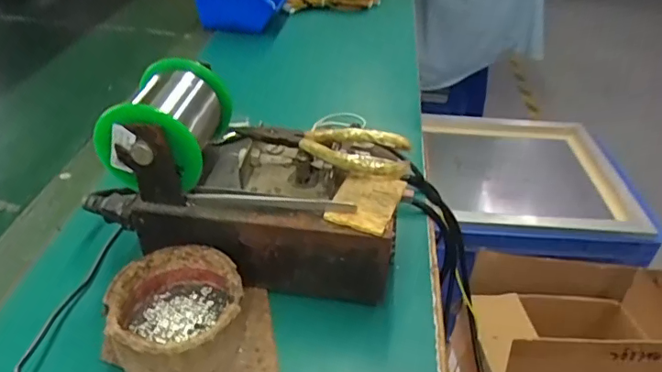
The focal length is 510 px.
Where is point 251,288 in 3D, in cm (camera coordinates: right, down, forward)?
(-5.9, 7.5, 37.8)

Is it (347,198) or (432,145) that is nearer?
(347,198)

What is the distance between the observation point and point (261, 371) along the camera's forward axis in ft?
1.07

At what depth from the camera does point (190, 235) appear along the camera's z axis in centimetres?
35.4

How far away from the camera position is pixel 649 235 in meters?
1.03

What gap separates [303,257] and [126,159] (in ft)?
0.43

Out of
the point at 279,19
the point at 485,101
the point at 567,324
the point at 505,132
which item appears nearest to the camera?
the point at 279,19

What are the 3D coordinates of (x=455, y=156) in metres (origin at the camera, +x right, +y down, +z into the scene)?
(0.319, -0.076, 1.314)

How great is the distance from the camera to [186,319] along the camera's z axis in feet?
1.13

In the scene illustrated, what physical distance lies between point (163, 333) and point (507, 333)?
668 mm

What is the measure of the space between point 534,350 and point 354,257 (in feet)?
1.66

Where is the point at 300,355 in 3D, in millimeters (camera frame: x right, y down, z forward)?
(-21, 114, 342)

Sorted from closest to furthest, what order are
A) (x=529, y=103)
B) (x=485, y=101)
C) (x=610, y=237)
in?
(x=610, y=237), (x=485, y=101), (x=529, y=103)

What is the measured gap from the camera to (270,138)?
0.36 meters

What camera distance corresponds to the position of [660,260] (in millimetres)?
1053

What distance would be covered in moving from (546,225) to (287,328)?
2.666 feet

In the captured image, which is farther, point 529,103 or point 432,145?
point 529,103

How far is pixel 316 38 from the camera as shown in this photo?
2.871 feet

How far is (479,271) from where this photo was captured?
92.2 centimetres

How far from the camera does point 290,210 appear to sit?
1.135 ft

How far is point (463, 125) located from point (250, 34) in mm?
684

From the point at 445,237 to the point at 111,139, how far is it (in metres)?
0.29
